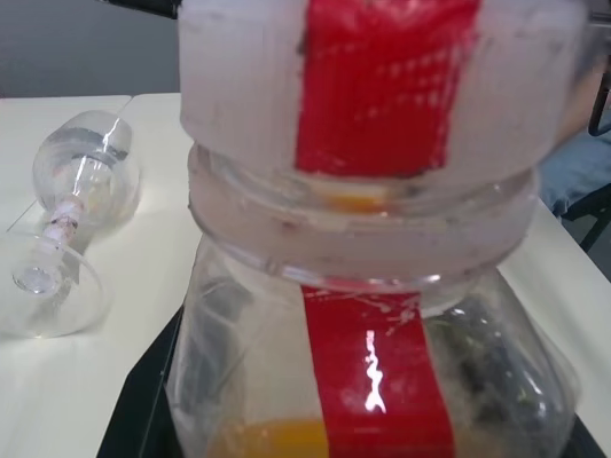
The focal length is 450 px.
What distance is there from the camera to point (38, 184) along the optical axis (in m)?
0.308

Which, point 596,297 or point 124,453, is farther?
point 596,297

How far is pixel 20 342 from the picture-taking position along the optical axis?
0.243 meters

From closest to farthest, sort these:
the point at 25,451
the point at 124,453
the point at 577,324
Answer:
the point at 124,453 → the point at 25,451 → the point at 577,324

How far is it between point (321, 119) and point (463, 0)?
0.026m

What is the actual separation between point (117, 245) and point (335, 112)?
290 mm

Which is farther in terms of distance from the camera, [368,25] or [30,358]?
[30,358]

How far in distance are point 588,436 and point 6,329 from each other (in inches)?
10.69

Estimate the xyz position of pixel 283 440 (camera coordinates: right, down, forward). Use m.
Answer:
(-0.003, 0.030, 0.062)

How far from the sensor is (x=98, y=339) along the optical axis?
247 mm

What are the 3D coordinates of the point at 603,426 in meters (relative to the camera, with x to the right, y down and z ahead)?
(0.144, 0.096, 0.221)

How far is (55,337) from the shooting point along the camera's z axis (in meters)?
0.246

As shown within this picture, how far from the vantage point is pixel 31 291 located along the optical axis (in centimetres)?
23.8

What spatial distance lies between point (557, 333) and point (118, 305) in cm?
26.1

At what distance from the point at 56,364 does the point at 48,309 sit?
0.031 m

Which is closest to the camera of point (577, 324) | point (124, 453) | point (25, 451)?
point (124, 453)

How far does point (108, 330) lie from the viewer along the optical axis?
253 millimetres

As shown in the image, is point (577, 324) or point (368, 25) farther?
point (577, 324)

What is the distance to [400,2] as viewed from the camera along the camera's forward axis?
2.32 inches

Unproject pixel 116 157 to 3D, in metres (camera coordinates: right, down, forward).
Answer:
(-0.140, -0.053, 0.329)

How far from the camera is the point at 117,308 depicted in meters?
0.269

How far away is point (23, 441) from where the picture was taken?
0.644 ft

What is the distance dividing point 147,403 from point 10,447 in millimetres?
188
